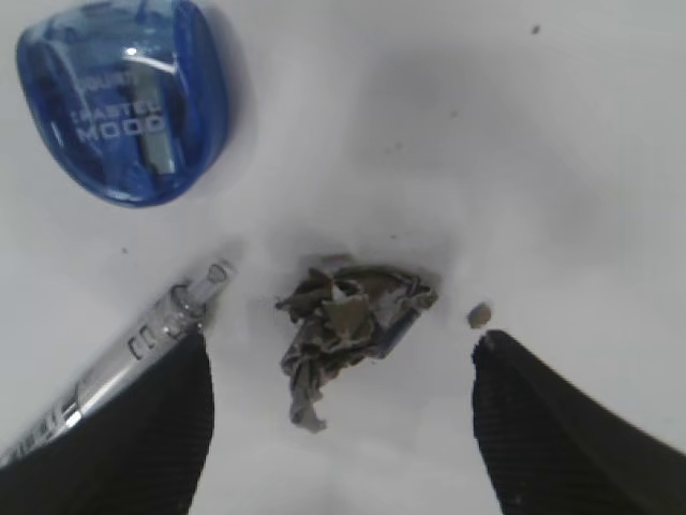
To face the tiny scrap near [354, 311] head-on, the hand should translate 0.1 inches right and 0.3 inches up.
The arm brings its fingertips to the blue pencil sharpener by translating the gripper 1.6 inches left, 2.3 inches up and 0.2 inches forward.
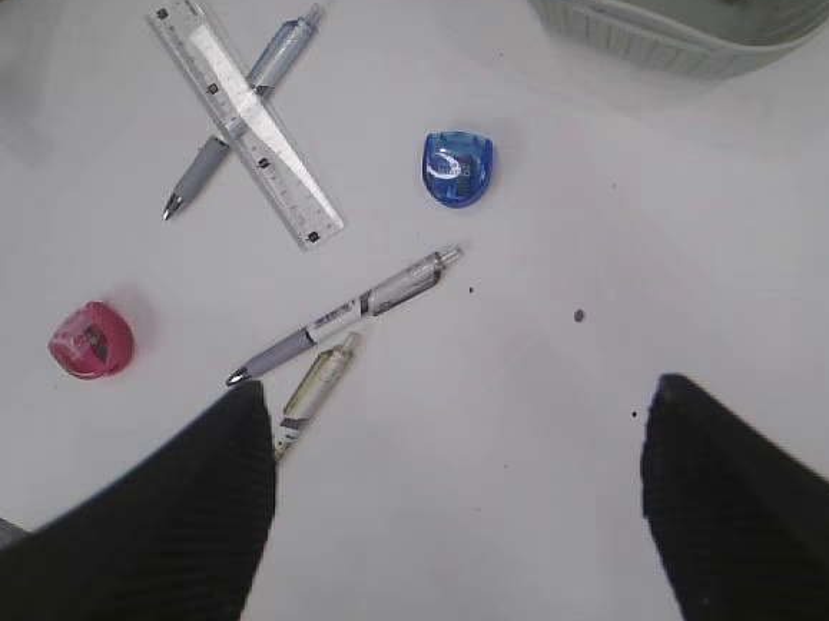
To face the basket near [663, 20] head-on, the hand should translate 3.4 inches right and 1.6 inches up.
